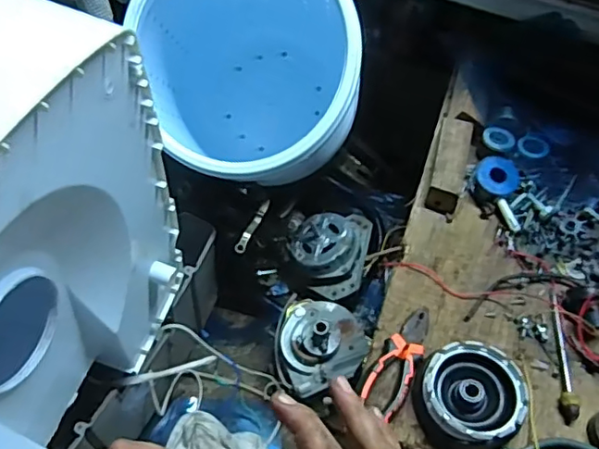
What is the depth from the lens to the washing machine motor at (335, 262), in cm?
99.6
